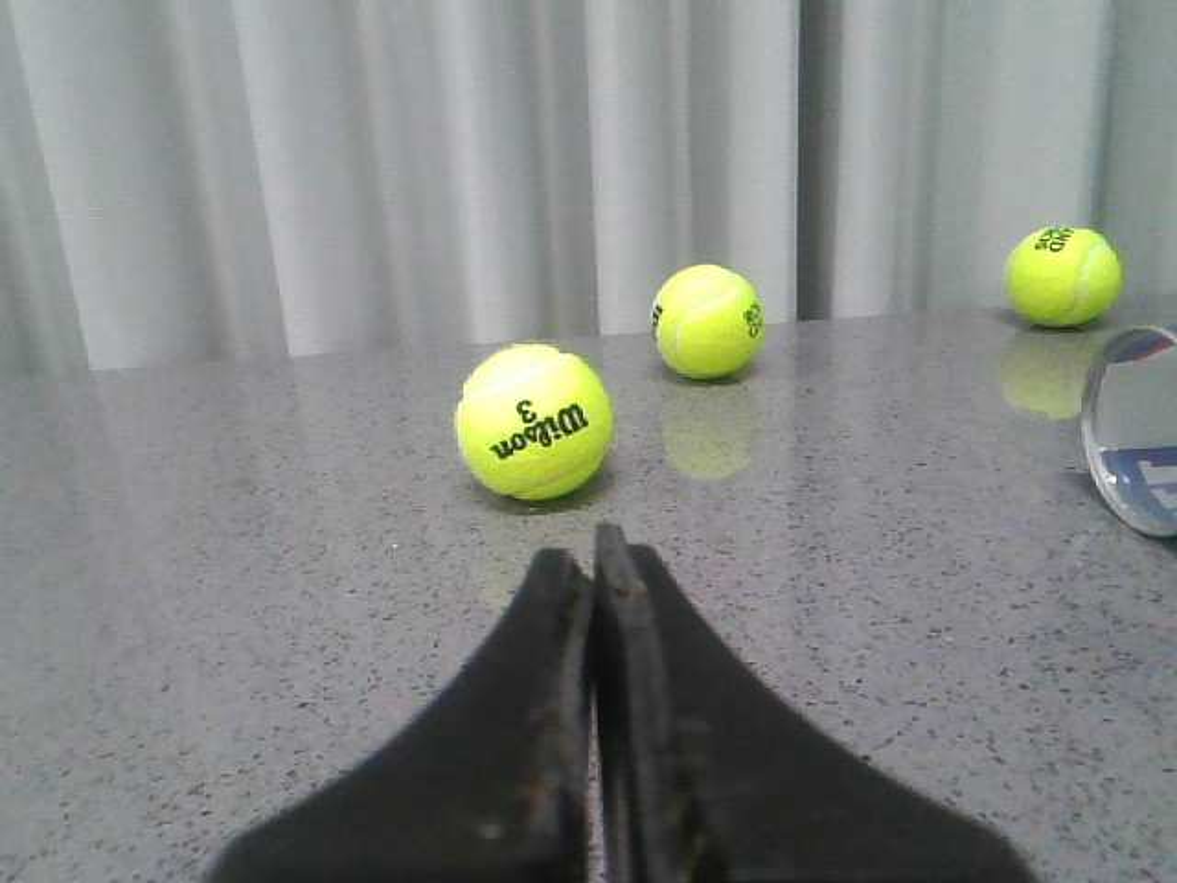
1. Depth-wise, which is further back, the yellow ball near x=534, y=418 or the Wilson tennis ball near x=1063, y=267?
The Wilson tennis ball is the more distant one.
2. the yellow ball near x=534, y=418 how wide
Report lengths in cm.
It's about 6.7cm across.
